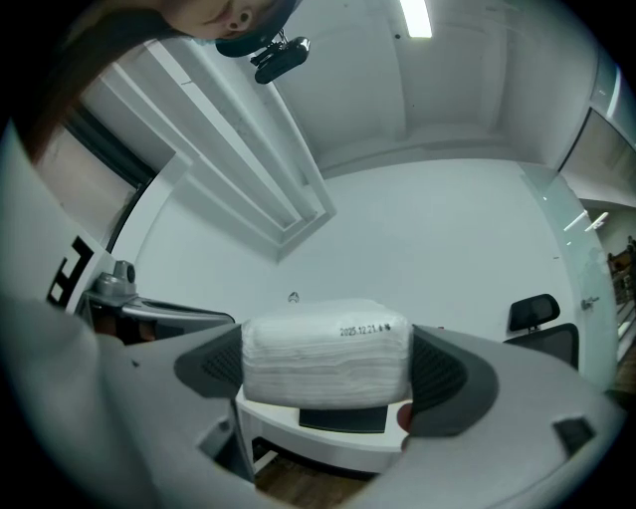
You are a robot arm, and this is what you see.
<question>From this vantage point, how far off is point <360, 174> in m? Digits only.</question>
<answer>1.39</answer>
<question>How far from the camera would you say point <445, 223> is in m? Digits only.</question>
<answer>0.87</answer>
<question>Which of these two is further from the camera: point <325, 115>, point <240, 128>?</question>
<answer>point <325, 115></answer>
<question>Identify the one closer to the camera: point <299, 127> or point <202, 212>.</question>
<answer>point <202, 212></answer>
